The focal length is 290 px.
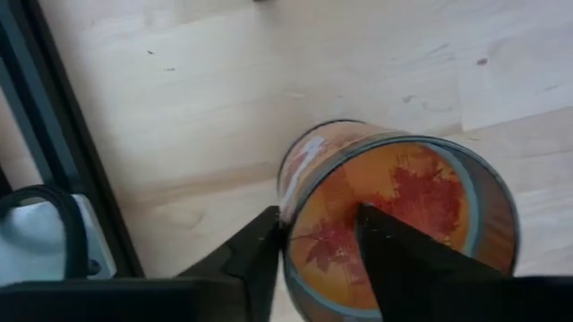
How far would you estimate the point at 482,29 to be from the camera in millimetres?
157

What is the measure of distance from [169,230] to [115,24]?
0.393ft

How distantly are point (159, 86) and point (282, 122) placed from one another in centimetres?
7.1

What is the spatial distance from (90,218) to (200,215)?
0.058 meters

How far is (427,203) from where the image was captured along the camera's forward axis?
0.330 ft

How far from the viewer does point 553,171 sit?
179 millimetres

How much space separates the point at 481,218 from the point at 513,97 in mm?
109

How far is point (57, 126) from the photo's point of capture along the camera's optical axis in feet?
0.482

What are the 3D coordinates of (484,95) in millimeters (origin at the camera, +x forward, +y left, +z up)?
(166, -113, 40)

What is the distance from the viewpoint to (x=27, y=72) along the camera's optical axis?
0.459ft

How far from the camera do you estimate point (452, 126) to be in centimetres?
17.0

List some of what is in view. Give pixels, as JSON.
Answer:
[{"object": "jar", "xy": [399, 215]}]

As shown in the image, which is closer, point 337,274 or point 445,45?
point 337,274

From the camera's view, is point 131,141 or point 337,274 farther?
point 131,141

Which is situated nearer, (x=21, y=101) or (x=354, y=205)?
(x=354, y=205)

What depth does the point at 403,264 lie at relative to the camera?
7.1 centimetres

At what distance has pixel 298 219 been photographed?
97 mm

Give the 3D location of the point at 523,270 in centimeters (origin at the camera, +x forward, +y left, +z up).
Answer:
(19.6, -16.0, -7.3)
